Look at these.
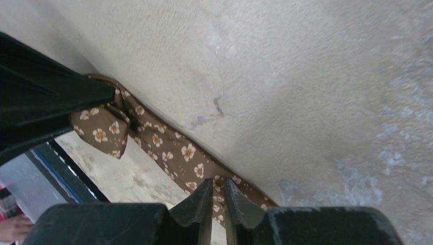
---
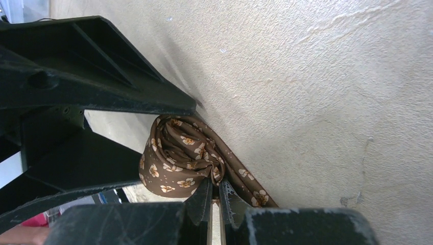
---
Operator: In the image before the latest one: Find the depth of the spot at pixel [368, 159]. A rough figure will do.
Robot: about 11 cm
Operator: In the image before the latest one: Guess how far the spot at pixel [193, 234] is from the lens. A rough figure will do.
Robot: about 8 cm
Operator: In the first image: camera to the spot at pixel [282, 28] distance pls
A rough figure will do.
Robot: about 10 cm
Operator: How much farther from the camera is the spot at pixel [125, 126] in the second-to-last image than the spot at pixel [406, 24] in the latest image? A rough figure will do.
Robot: 9 cm
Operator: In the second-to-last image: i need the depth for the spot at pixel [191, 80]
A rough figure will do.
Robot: about 14 cm
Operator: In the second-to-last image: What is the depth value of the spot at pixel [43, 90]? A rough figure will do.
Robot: about 15 cm
